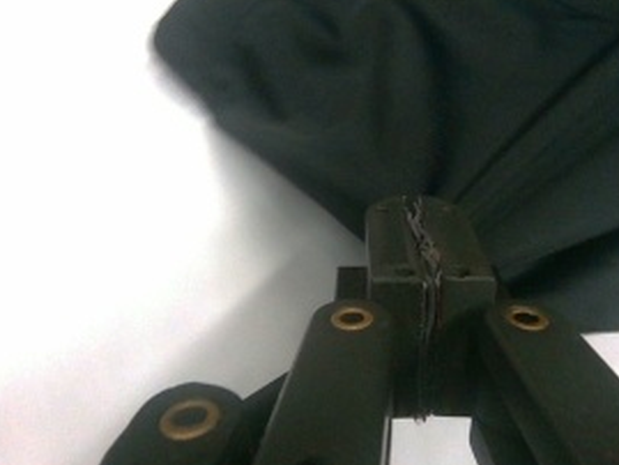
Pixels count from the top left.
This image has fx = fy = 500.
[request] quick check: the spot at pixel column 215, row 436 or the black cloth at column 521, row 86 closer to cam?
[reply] The spot at pixel column 215, row 436
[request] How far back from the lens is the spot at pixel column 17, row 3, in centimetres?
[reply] About 22.2 centimetres
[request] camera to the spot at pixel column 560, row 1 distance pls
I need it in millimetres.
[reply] About 202 millimetres
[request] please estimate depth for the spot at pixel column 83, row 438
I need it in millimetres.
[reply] About 156 millimetres
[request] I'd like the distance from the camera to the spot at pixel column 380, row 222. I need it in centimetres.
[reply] About 10.3 centimetres
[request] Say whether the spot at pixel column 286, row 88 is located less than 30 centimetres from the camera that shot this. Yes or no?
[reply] Yes
